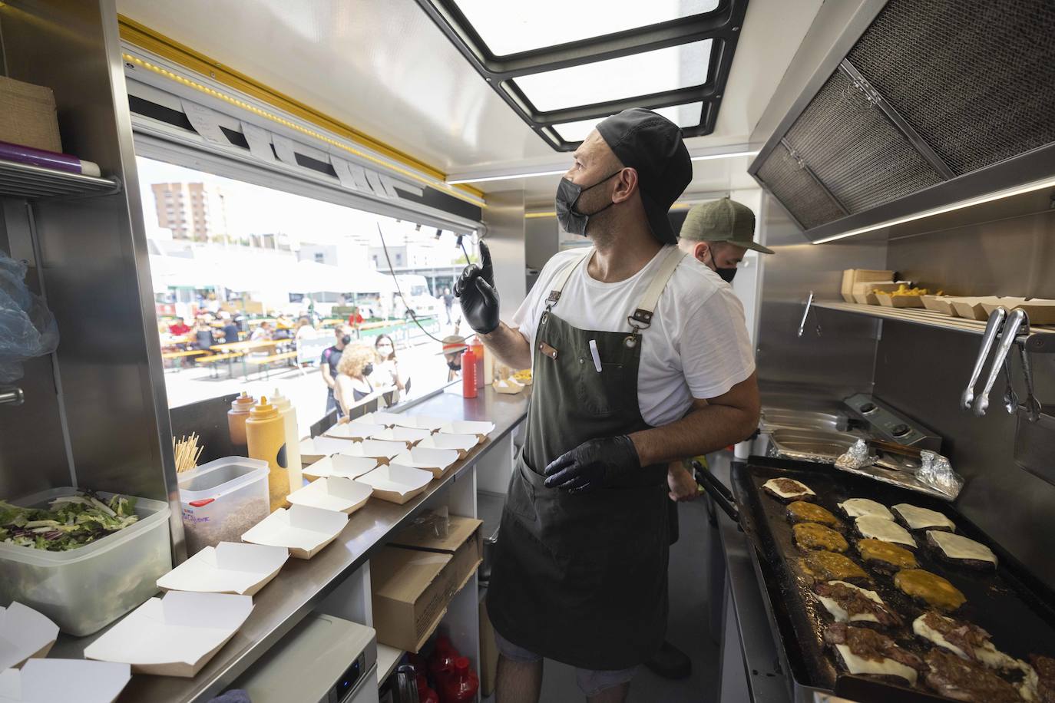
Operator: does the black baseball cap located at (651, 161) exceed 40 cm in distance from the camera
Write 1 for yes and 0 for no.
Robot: 1
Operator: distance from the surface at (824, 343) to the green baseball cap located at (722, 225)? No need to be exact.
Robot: 75 cm
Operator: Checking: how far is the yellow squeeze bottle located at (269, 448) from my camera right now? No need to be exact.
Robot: 96 cm
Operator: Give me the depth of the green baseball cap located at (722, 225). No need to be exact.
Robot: 130 cm
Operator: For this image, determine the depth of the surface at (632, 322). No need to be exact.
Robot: 82 cm
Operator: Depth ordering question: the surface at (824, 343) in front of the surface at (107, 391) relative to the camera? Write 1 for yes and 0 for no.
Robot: 0
